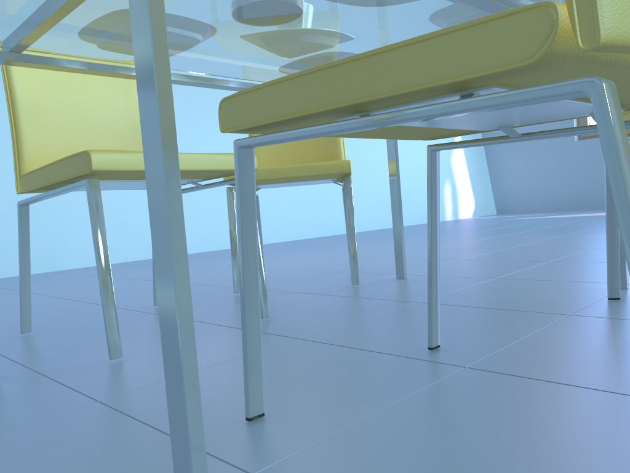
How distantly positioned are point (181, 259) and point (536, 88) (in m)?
0.30

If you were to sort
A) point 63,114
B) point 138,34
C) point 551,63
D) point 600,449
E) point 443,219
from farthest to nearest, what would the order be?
1. point 443,219
2. point 63,114
3. point 600,449
4. point 138,34
5. point 551,63

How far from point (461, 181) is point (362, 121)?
222 inches

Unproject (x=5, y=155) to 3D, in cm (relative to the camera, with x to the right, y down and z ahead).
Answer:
(-169, -44, 298)

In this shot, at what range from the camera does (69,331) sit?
1.30m

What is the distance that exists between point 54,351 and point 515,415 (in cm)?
89

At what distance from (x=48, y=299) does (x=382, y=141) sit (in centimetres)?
365

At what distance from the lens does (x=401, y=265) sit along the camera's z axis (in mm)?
1714

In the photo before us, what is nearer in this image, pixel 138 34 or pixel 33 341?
pixel 138 34

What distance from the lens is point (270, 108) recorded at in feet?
1.83

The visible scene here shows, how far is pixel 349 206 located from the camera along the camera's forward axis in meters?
1.64

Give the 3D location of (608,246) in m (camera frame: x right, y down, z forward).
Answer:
(0.61, 0.02, 1.14)

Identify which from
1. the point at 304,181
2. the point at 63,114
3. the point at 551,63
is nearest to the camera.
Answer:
the point at 551,63

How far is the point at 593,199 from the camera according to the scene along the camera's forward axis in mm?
5550

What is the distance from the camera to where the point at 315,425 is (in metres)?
0.62

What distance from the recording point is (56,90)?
1.32 meters

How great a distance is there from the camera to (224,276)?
219cm

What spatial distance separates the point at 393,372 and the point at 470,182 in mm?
5519

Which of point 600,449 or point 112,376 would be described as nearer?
point 600,449

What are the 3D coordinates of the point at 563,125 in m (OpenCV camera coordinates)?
(2.59, -1.15, 5.69)

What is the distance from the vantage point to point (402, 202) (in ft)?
17.1

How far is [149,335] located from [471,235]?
2.52m
